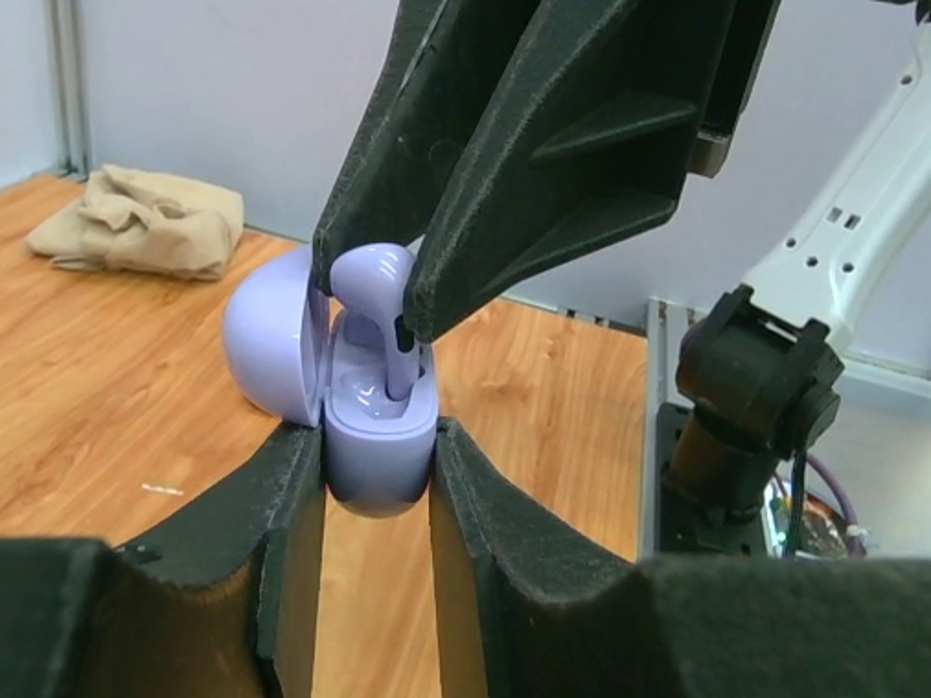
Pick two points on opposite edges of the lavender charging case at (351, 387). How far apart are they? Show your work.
Physical span ≈ 4.7 cm
Endpoints: (253, 274), (427, 474)
Apparent span = √((427 − 253)² + (474 − 274)²) = 265 px
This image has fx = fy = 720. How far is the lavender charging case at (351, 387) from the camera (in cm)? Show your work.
Distance = focal length × physical span / apparent span = 720 × 4.7 / 265 = 12.8 cm
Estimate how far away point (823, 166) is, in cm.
67.3
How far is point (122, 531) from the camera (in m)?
0.42
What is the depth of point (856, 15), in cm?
61.1
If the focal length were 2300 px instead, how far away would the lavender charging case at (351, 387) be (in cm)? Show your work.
Distance = focal length × physical span / apparent span = 2300 × 4.7 / 265 = 40.8 cm
